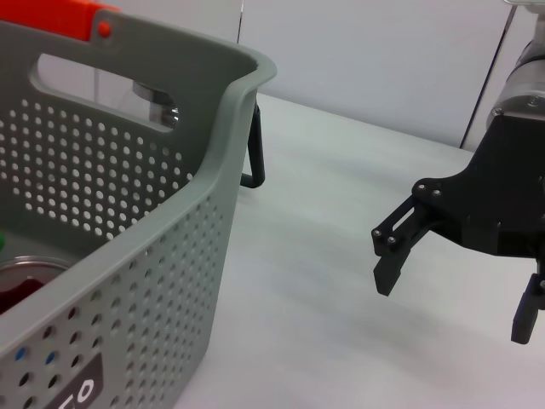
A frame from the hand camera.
Please report the distance between the lens and the spot at pixel (336, 41). Round it.
~30 inches
Please report the distance between the lens and the spot at pixel (499, 154). Round it.
~11 inches
Please report the distance between the lens and the spot at pixel (131, 198). Round it.
~14 inches
Please report the distance between the lens and the spot at pixel (54, 387). Round it.
~7 inches
Please report the distance between the lens and the spot at pixel (360, 356). Round it.
~14 inches
Please report the distance between the lens and the spot at pixel (88, 227). Round it.
~15 inches
